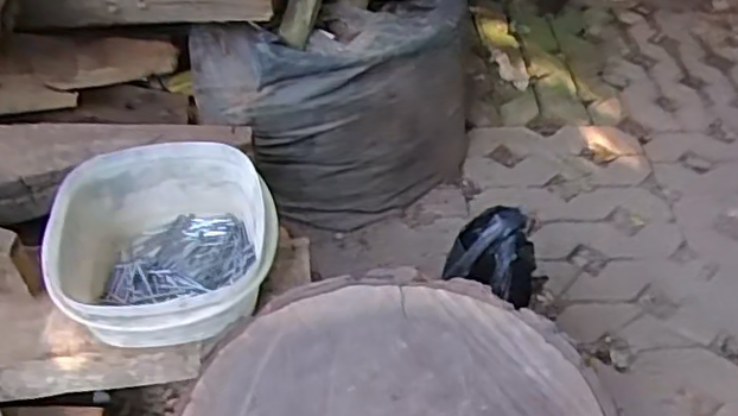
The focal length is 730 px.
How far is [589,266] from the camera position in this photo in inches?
39.71

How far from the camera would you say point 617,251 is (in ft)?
3.38

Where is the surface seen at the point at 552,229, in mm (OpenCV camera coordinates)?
(261, 31, 1045)

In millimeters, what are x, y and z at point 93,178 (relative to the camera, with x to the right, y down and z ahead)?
(-229, -24, 609)

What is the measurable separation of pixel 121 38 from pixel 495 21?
78.1 cm

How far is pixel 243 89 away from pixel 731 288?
2.268 ft

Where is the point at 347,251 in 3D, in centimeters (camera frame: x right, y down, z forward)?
(-3.0, 5.9, 100.8)

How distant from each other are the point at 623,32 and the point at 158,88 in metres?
0.93

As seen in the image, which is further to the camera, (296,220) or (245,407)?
(296,220)

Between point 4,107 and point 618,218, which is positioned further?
point 618,218

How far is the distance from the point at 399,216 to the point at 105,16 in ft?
1.53

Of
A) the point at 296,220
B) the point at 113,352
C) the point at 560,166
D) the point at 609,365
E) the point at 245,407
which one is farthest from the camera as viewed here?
the point at 560,166

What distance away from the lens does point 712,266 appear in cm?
101.0

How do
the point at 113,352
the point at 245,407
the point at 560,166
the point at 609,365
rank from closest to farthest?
the point at 245,407
the point at 113,352
the point at 609,365
the point at 560,166

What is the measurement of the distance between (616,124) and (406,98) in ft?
1.60

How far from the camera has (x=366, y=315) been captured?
0.47m

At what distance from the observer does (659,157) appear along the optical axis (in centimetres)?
118.0

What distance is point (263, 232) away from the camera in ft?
1.90

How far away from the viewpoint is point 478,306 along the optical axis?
477 mm

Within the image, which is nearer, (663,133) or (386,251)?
(386,251)

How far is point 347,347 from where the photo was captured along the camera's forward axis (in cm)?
45.9

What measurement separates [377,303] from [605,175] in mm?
758

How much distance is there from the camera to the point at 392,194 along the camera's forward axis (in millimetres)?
1033
